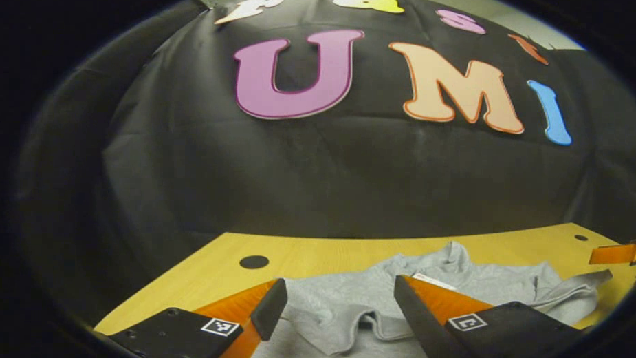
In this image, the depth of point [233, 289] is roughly 30.1 centimeters.
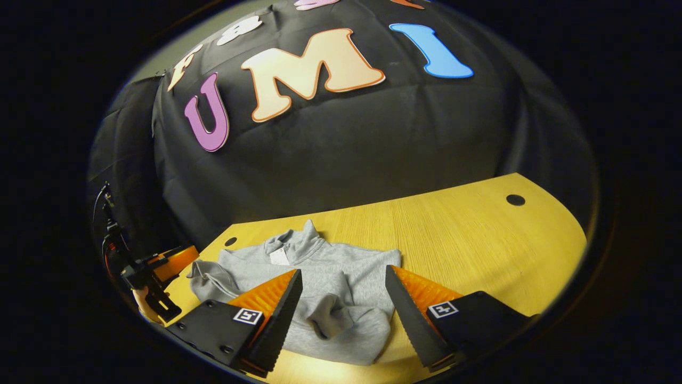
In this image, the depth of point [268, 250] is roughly 37.9 centimeters.
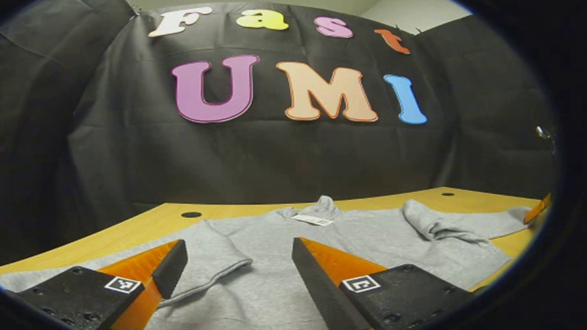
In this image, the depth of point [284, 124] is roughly 64.4 centimeters.
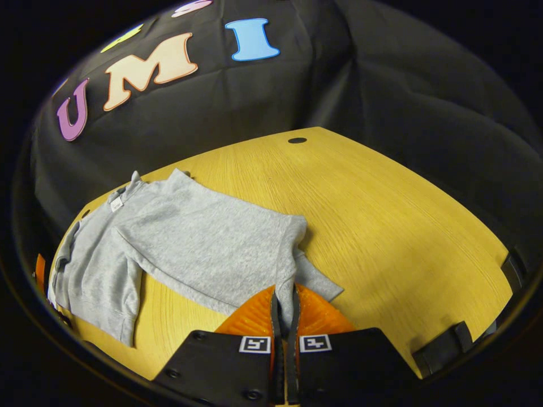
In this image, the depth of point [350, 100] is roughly 54.9 centimeters.
